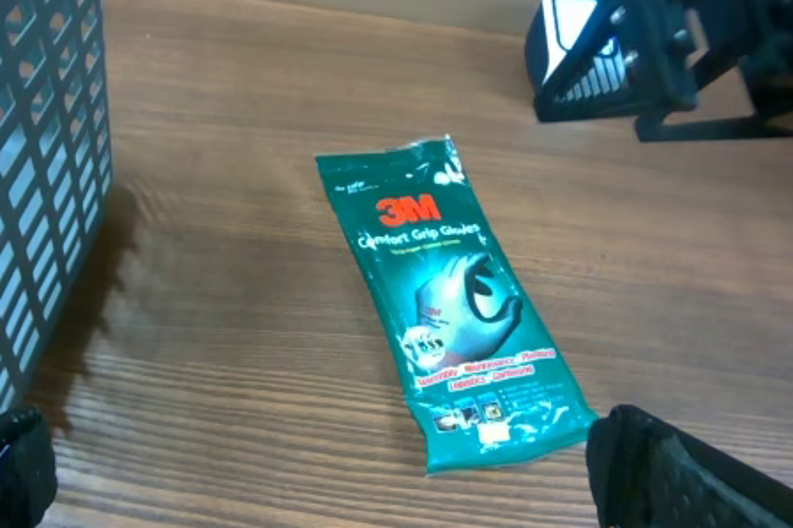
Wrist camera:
Quick one: lateral offset from the jaws to the teal pack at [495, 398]?
(1) right: 0.113m
(2) left: 0.113m
1
Would moving the gripper 0.42m in its pointing direction leave it still before the teal pack?
(1) Yes
(2) No
2
